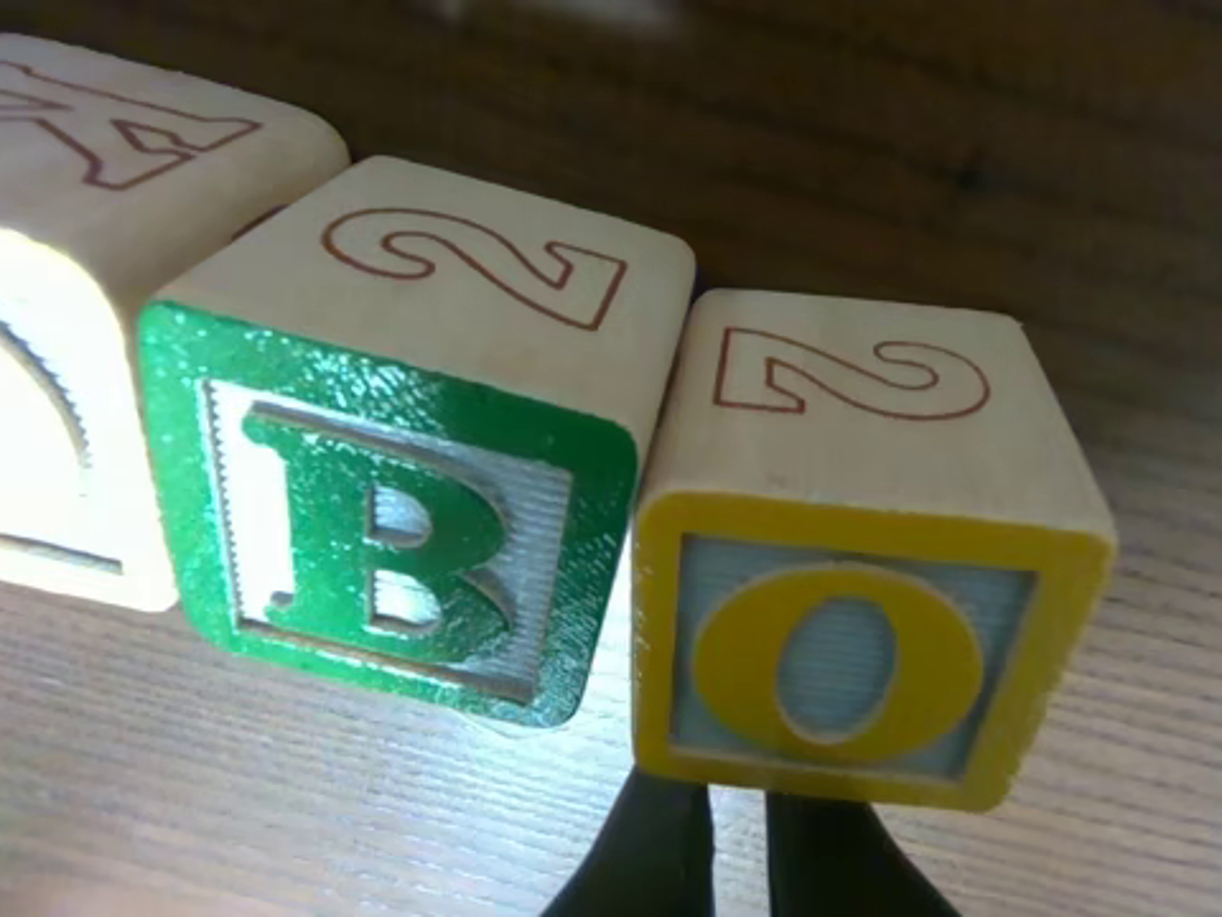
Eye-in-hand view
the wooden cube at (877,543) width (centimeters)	2.9
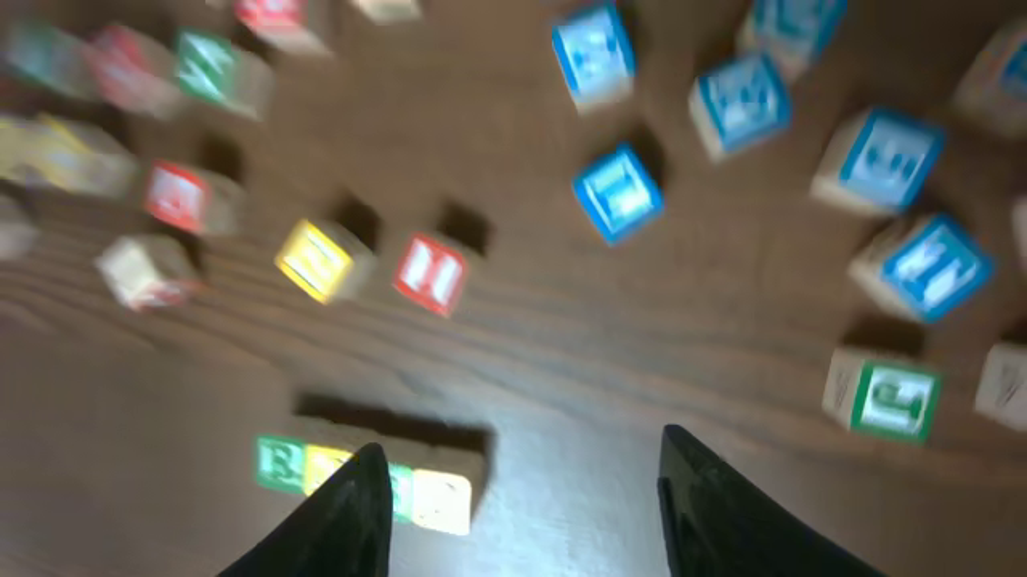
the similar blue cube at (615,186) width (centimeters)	3.0
